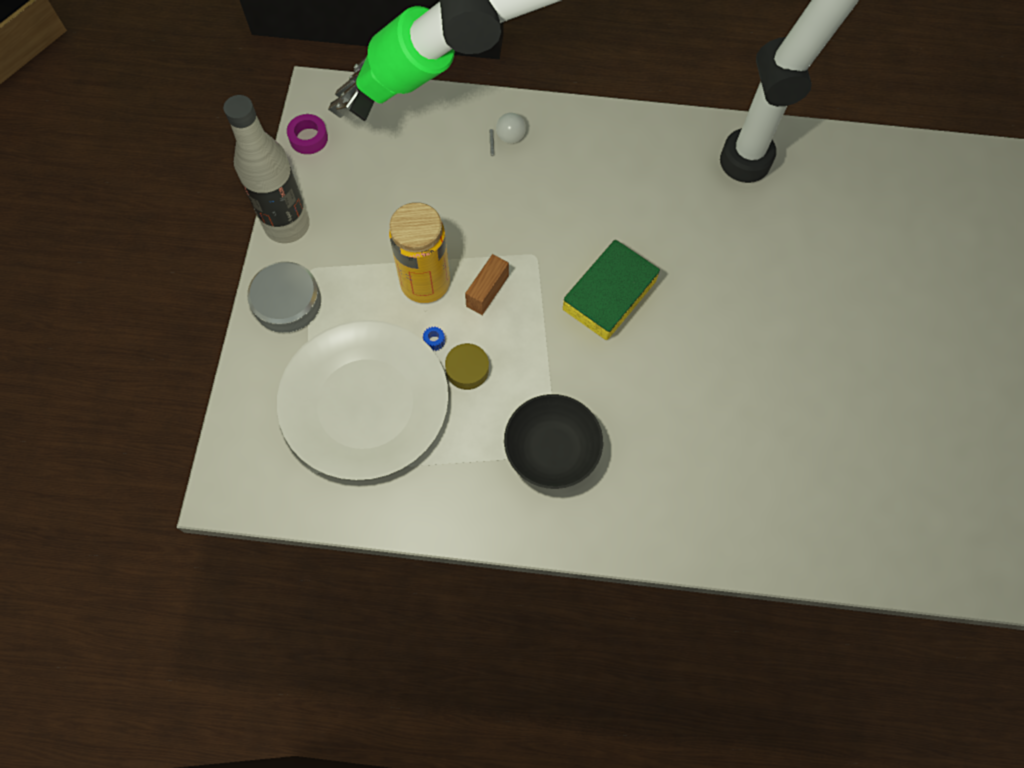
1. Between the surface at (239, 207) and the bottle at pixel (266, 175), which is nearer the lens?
the bottle at pixel (266, 175)
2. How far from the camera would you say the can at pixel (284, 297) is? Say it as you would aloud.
one hundred eight centimetres
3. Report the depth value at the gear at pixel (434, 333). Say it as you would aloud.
one hundred nine centimetres
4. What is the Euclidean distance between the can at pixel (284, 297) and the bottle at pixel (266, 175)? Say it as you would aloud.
fifteen centimetres
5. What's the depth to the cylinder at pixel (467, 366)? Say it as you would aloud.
one hundred six centimetres
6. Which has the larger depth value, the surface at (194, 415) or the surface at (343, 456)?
the surface at (194, 415)
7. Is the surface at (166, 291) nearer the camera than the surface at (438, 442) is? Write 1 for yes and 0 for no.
0
